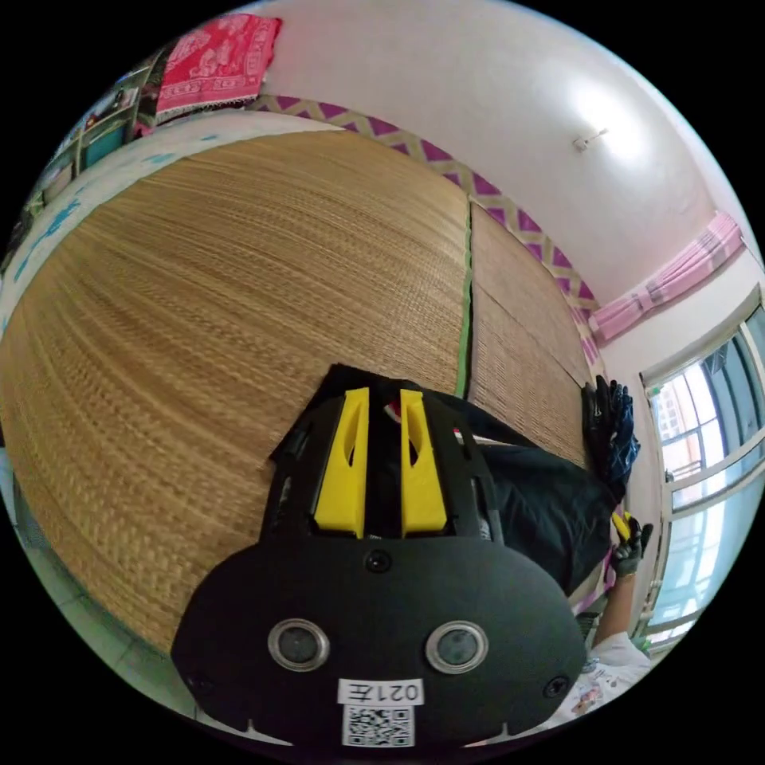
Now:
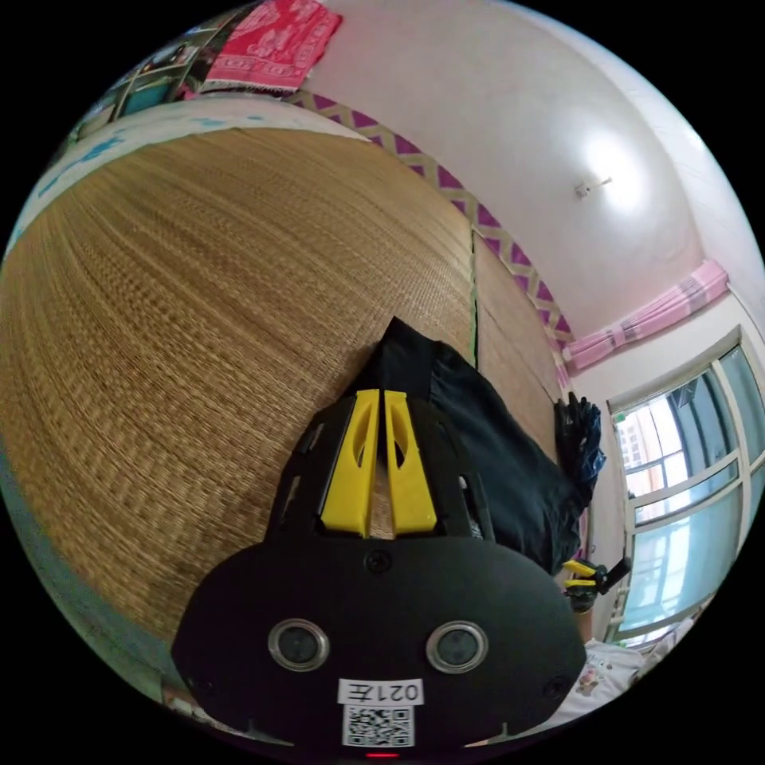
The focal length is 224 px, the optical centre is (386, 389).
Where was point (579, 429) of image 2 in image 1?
[609, 422]
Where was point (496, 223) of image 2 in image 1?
[496, 191]
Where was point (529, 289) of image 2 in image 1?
[543, 257]
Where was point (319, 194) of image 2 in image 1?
[260, 211]
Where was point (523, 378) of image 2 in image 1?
[539, 367]
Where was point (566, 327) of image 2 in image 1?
[589, 294]
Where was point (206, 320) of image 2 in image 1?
[141, 404]
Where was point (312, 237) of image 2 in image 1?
[243, 269]
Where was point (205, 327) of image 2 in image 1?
[140, 411]
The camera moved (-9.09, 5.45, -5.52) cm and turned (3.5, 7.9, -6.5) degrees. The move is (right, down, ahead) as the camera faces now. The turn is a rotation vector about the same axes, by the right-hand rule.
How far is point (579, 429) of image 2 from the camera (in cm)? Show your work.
Same point in image 1: (609, 422)
Lens distortion: too large to triangulate
Estimated depth ≈ 59.4 cm
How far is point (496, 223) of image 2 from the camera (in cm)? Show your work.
Same point in image 1: (496, 191)
Lens distortion: too large to triangulate
Estimated depth ≈ 126.5 cm
